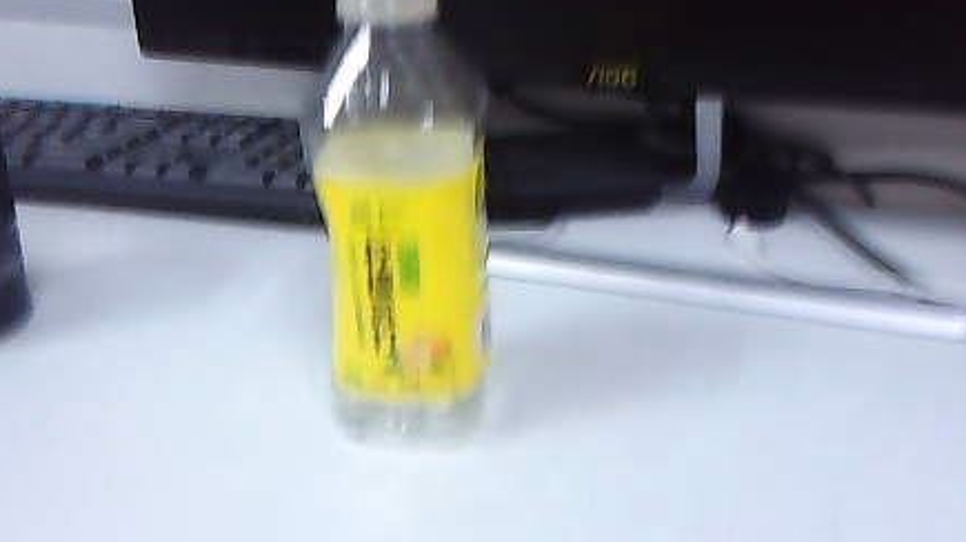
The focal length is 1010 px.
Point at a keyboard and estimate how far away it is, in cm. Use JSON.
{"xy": [87, 154], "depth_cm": 58.9}
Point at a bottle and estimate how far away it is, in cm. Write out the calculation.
Position in the image: (394, 138)
Edge pixels: (316, 192), (483, 192)
Apparent size = 483 - 316 = 167 px
True size ~ 5.3 cm
Distance from the camera = focal length * true size / apparent size = 1010 * 5.3 / 167 = 32.1 cm
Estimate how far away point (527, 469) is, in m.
0.345
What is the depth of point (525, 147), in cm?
55.7
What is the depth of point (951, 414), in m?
0.373
